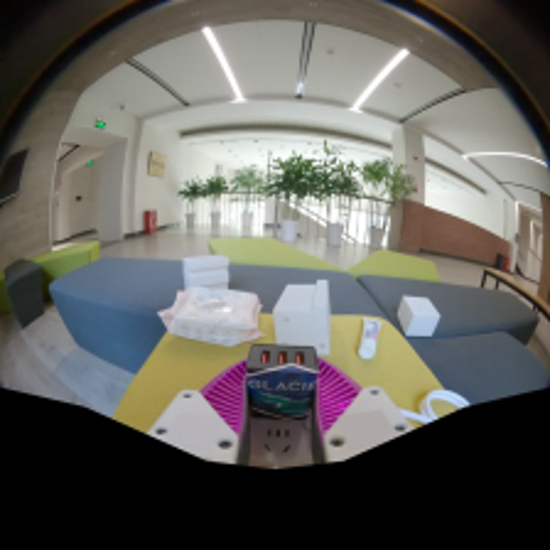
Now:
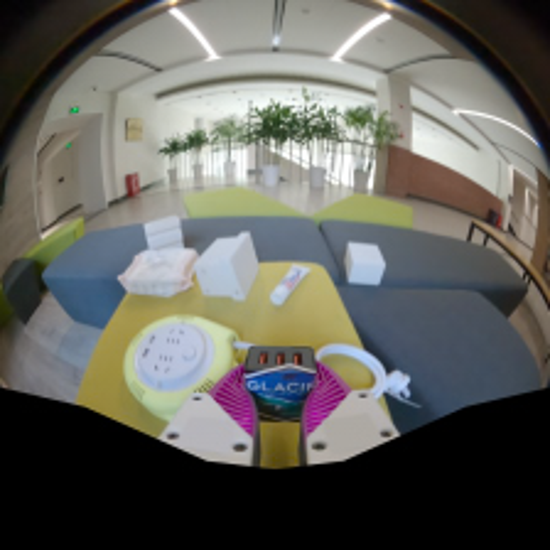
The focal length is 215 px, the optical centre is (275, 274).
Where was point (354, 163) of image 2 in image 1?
[370, 220]
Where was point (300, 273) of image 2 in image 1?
[377, 326]
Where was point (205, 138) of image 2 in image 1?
[224, 186]
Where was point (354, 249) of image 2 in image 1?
[411, 302]
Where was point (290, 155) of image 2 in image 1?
[308, 212]
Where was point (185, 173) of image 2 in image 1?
[202, 219]
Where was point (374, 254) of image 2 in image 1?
[428, 306]
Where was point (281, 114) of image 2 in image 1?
[302, 167]
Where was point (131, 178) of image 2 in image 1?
[149, 214]
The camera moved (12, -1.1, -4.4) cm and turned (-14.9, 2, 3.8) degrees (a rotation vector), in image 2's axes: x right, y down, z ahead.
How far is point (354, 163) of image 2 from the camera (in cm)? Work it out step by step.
In image 1: (370, 220)
Lens distortion: too large to triangulate
Estimated depth ~ 412.2 cm
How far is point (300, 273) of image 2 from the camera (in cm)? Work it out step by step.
In image 1: (377, 326)
Lens distortion: too large to triangulate
Estimated depth ~ 39.2 cm
